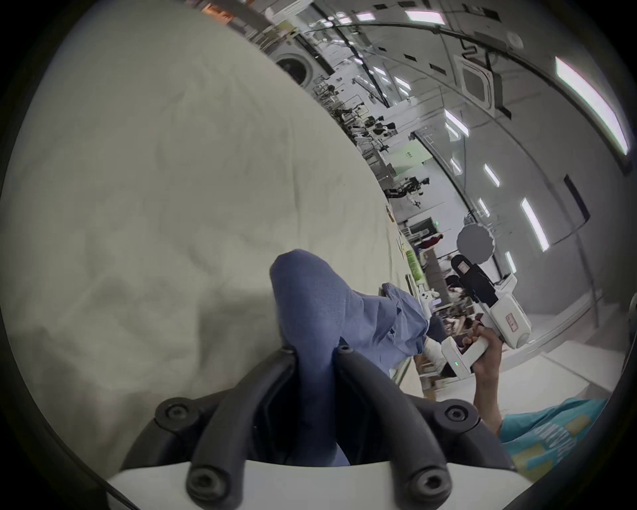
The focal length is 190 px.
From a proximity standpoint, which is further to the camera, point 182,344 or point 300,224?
point 300,224

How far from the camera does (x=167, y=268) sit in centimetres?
7.7

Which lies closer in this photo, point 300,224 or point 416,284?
point 300,224

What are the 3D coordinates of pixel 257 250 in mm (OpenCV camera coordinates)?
(-46, -4, 136)

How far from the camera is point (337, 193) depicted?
0.346 meters

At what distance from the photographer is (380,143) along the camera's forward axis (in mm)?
4412

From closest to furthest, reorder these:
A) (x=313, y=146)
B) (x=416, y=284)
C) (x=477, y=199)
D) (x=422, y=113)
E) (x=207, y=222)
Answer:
(x=207, y=222) < (x=313, y=146) < (x=416, y=284) < (x=422, y=113) < (x=477, y=199)

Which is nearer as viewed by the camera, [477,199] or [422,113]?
[422,113]

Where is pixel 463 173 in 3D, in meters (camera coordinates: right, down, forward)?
(7.950, -4.493, 7.736)

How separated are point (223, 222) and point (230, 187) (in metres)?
0.035

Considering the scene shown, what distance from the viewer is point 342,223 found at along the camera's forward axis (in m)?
0.302

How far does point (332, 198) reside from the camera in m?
0.311

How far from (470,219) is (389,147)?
17.446ft

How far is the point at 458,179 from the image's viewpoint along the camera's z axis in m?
8.161

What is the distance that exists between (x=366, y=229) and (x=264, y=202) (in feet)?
0.990

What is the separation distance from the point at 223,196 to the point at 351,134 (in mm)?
5539

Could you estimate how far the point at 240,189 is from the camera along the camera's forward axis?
141mm

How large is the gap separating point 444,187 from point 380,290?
35.692ft

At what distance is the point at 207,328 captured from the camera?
0.084m

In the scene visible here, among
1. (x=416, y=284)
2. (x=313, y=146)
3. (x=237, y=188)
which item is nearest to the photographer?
(x=237, y=188)

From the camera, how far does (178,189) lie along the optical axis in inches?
3.70

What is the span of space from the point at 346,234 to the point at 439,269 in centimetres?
367.3

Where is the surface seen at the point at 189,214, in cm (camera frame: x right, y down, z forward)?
(-8.0, -2.5, 9.7)
